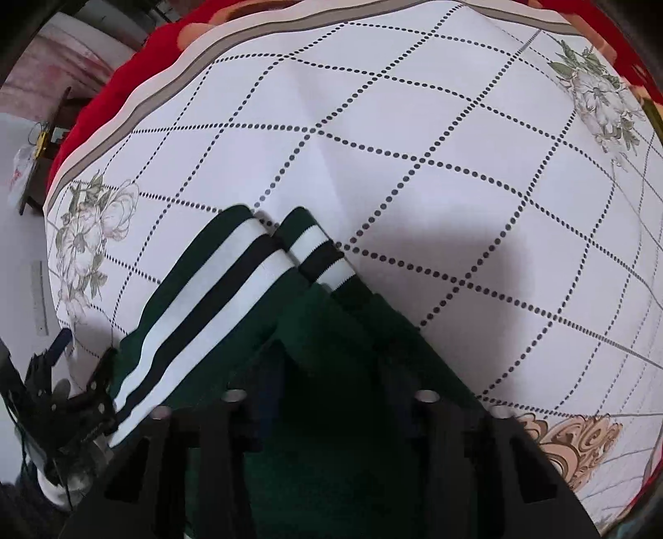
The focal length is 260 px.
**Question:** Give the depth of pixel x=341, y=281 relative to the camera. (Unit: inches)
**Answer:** Around 4.6 inches.

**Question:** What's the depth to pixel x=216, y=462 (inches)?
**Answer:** Around 1.7 inches.

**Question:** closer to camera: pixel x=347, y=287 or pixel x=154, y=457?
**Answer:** Pixel x=154, y=457.

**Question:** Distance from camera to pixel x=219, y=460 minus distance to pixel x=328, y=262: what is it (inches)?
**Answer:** Around -3.0 inches.

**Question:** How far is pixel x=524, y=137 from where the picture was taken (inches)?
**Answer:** Around 3.9 inches.

